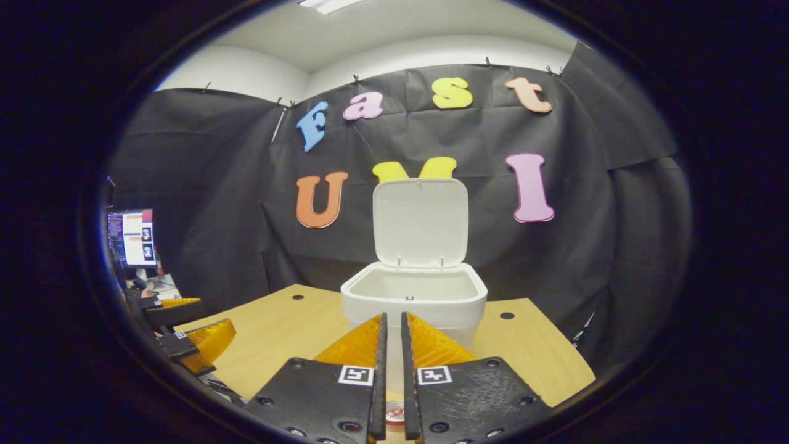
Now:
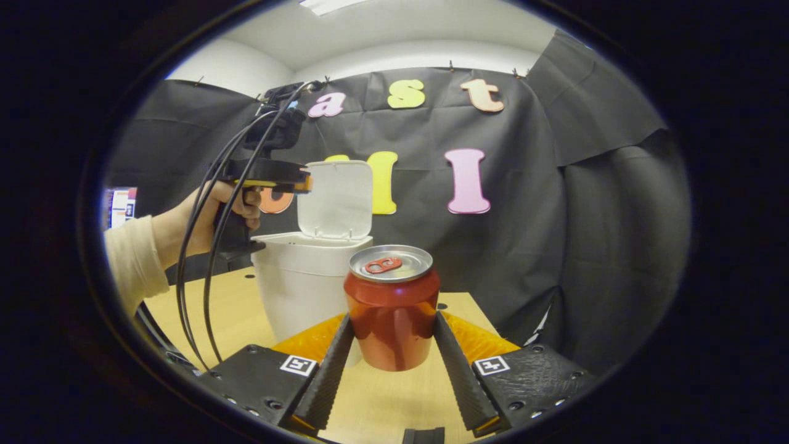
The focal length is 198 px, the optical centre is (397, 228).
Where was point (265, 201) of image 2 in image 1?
[305, 214]
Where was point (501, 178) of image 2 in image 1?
[560, 183]
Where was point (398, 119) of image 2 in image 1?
[448, 120]
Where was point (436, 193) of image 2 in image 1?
[500, 201]
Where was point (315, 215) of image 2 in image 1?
[396, 242]
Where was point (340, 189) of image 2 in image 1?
[428, 211]
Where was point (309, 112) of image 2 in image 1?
[344, 114]
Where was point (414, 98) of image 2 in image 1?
[461, 97]
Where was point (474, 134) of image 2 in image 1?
[529, 136]
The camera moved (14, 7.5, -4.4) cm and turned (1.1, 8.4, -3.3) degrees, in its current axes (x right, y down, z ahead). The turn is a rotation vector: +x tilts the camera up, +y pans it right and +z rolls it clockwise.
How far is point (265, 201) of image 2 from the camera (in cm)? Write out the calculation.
Same point in image 1: (305, 214)
Lens distortion: too large to triangulate
Depth ≈ 88.9 cm
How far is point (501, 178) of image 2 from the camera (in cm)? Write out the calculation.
Same point in image 1: (560, 183)
Lens distortion: too large to triangulate
Depth ≈ 68.7 cm
